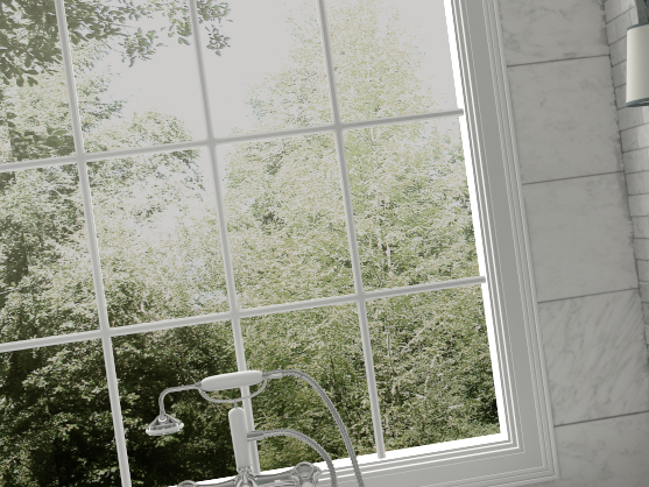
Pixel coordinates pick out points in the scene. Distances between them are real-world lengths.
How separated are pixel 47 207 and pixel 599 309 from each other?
5802mm

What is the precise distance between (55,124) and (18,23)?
81cm

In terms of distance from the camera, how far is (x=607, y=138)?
3.14 m

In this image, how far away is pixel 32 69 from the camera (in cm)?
809

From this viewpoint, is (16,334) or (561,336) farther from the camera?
(16,334)

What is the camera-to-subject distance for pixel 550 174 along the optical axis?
10.3 ft

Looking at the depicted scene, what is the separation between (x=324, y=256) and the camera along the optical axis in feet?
26.9

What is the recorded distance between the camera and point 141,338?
8151 millimetres

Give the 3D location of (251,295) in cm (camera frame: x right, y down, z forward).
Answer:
(-57, 41, 819)

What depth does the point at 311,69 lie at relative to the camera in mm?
8181

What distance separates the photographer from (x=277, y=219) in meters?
8.18

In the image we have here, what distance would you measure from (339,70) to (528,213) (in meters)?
5.25

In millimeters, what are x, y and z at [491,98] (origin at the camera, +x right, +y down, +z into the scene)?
(508, -443, 3117)

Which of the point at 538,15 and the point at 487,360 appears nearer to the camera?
the point at 538,15

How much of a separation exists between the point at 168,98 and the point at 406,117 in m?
5.26

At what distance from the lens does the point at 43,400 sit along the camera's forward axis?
8120mm

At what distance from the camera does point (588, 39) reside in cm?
313

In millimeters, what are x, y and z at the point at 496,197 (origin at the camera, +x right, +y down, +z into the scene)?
(527, -141, 3123)

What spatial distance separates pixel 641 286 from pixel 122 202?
5.62m

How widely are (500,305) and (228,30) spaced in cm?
551

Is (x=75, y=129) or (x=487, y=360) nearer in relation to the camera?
(x=75, y=129)
